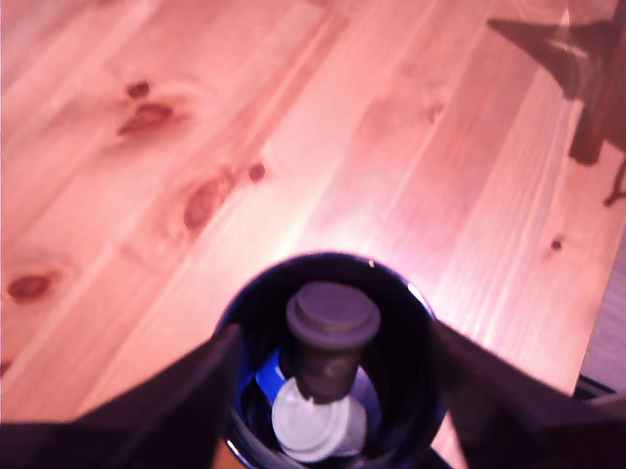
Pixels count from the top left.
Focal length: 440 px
What's the range from the camera to the spot at (40, 257)? Answer: 26.5 centimeters.
Would the spot at (83, 358) be more than 11 centimeters from the camera in this shot? (Y/N) Answer: Y.
Of the two, the spot at (151, 295) and the spot at (330, 141), which one is farther back? Answer: The spot at (330, 141).
When you look at this picture and think about how far things are from the camera, which would you say is nearer, the spot at (206, 63) or the spot at (494, 215)? Answer: The spot at (494, 215).
In three-dimensional space, how far apart are the spot at (83, 358) and the spot at (40, 257)? Answer: 6.9 centimeters.
Distance between the spot at (268, 165) and the spot at (206, 63) please Answer: 9.7 centimeters.
Give me the depth of the spot at (268, 165). Answer: 28.8 centimeters.
